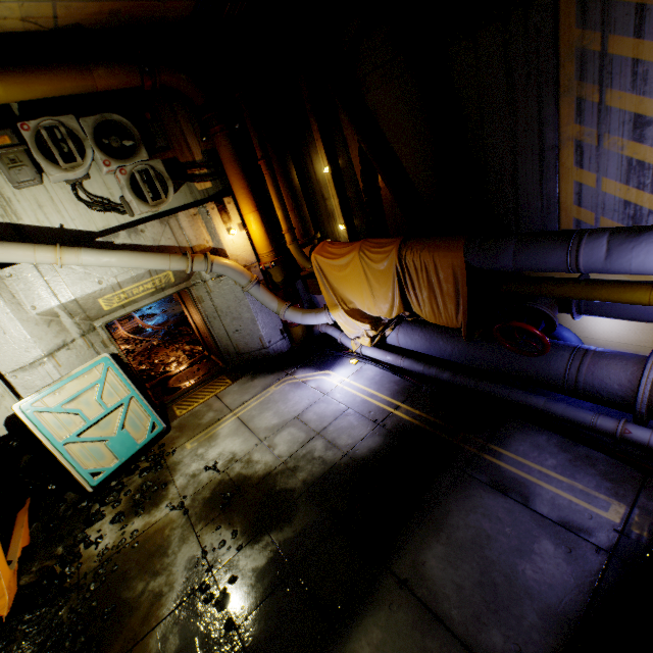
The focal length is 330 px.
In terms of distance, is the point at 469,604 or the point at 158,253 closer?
the point at 469,604

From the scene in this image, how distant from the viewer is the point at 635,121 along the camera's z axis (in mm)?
3674

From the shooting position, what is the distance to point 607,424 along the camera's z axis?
12.7ft

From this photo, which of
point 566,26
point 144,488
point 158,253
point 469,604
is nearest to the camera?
point 469,604

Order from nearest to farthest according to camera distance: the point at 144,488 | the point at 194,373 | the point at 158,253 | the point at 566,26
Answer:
the point at 566,26, the point at 144,488, the point at 158,253, the point at 194,373

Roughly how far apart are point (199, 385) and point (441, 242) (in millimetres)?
6678

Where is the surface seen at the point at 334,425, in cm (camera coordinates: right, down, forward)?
(13, 173, 568)

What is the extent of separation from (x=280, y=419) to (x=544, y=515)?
4275mm

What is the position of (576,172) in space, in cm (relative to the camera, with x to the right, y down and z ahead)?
(328, -201, 427)

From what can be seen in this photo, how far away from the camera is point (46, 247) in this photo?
5.52 m

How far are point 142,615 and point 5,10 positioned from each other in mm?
8213

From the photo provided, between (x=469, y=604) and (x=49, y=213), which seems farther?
(x=49, y=213)

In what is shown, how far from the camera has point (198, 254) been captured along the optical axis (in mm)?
6980

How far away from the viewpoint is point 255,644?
3242 mm

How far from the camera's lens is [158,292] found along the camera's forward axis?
7.36m

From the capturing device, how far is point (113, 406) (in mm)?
6289

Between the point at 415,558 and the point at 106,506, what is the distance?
5.22m

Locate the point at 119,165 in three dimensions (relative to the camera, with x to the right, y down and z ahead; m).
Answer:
(-3.74, -2.91, 5.90)

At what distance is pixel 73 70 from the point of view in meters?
5.29

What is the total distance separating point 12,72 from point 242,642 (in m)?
8.14

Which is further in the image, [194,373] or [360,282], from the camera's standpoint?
[194,373]

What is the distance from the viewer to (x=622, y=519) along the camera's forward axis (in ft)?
10.6

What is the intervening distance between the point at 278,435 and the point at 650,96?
21.9ft
